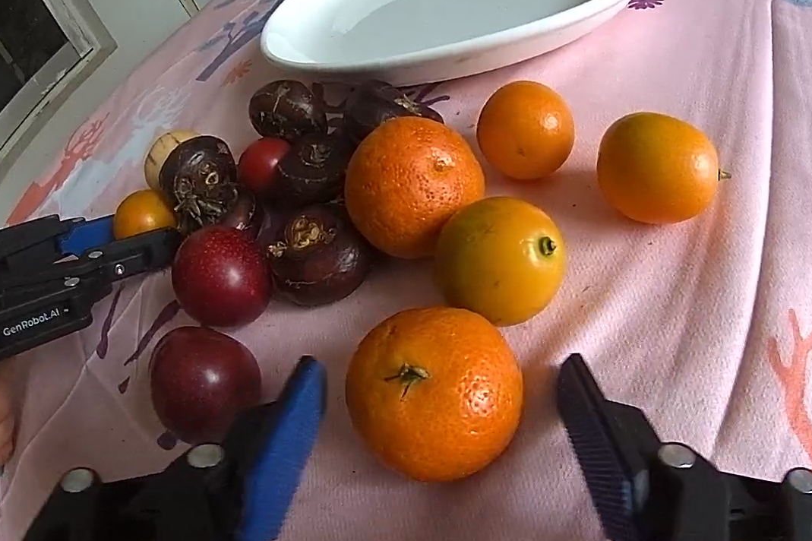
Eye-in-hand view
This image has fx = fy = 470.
Query: If the camera moved only as far as the tangerine seen at (x=526, y=127) is away, would it still fall short of the large orange seen at (x=434, y=378)? Answer in JSON.
Result: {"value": "no"}
Query: Starting at the camera, which would the arm touch after the longer straight move, the large orange seen at (x=434, y=378) or the tangerine seen at (x=526, y=127)? Answer in JSON.
Result: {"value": "the tangerine"}
